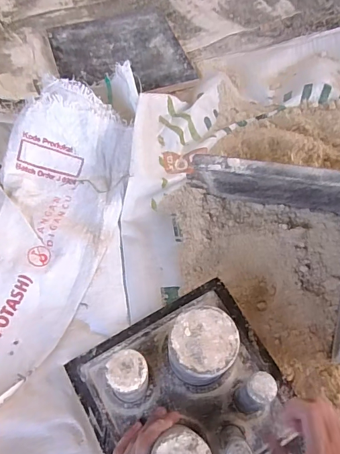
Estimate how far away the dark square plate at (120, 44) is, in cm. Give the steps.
Endpoints: (57, 67), (180, 44)
Actual span ≈ 24.9 cm
Apparent span = √((180 − 57)² + (67 − 44)²) = 125 px
Focal length ≈ 390 px
Depth = focal length × actual span ÷ apparent span = 390 × 24.9 ÷ 125 = 77.7 cm
